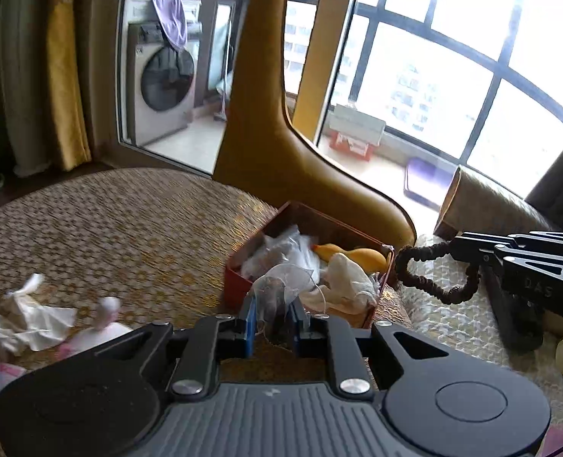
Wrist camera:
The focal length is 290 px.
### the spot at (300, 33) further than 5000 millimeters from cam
no

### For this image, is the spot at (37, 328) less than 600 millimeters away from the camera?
yes

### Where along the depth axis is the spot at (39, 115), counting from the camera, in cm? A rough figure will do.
approx. 100 centimeters

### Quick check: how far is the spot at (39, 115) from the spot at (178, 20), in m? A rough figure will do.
approx. 0.98 meters

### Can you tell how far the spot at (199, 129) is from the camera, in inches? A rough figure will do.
approx. 77 inches

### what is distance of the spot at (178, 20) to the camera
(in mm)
approx. 1309 millimeters

